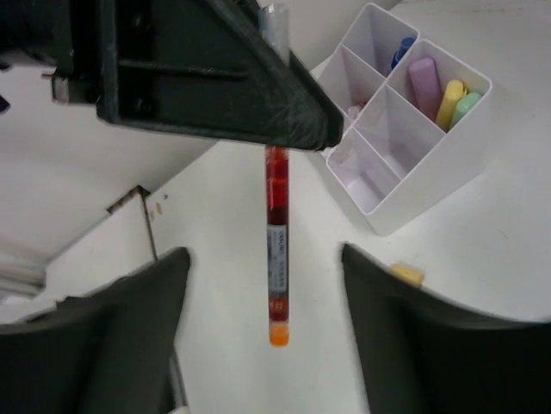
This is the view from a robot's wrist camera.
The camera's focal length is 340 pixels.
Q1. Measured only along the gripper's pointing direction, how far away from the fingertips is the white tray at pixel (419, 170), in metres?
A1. 0.150

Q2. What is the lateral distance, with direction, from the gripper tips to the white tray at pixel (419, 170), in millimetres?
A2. right: 140

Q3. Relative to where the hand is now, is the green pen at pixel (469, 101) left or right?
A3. right

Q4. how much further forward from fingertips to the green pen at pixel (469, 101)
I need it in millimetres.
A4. 179

